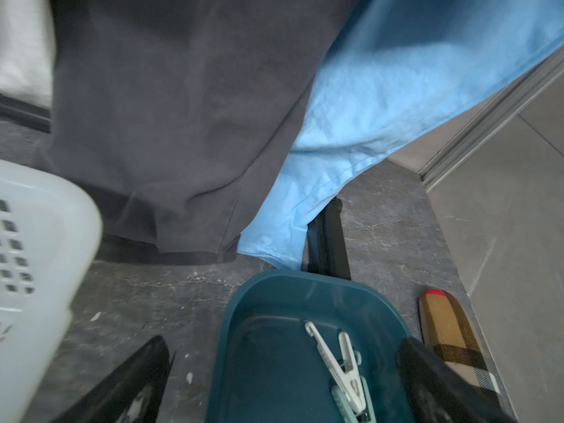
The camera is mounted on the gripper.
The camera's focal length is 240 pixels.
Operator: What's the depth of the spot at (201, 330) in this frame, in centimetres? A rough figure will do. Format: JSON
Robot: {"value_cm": 20}
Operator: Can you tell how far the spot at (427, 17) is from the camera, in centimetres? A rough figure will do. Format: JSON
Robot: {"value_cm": 15}
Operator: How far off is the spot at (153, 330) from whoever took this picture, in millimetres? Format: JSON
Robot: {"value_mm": 190}
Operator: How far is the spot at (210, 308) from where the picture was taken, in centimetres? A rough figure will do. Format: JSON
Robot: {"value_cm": 21}
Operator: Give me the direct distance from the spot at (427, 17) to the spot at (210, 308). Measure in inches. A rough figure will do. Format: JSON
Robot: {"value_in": 10}
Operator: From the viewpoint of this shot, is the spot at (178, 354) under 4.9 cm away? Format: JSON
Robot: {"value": false}
